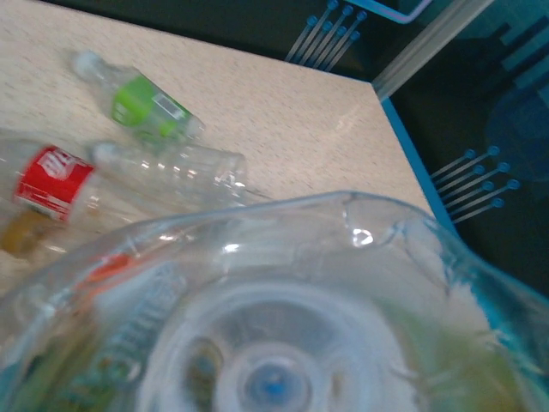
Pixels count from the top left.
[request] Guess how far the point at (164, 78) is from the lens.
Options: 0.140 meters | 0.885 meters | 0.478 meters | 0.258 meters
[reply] 0.478 meters
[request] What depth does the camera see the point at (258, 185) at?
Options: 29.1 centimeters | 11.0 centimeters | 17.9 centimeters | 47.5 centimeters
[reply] 47.5 centimeters
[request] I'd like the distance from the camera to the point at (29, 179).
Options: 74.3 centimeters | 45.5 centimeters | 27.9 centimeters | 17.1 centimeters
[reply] 27.9 centimeters
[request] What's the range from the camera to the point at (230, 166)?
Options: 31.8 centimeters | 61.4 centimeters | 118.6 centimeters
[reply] 31.8 centimeters
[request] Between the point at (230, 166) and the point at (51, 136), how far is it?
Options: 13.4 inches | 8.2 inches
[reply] 8.2 inches
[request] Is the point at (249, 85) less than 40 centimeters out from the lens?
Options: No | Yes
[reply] No
